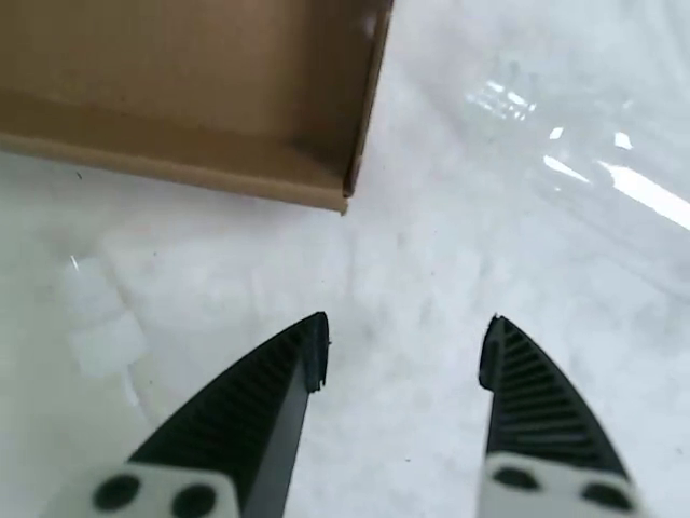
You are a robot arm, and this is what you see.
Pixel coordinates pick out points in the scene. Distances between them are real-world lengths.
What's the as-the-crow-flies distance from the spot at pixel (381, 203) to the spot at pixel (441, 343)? ~2.2 inches.
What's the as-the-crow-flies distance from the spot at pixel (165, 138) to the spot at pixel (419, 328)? ~4.1 inches.
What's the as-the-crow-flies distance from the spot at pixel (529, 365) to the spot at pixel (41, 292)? ~6.5 inches.
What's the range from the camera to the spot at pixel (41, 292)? ~6.9 inches.
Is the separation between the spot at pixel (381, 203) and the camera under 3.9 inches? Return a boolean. False
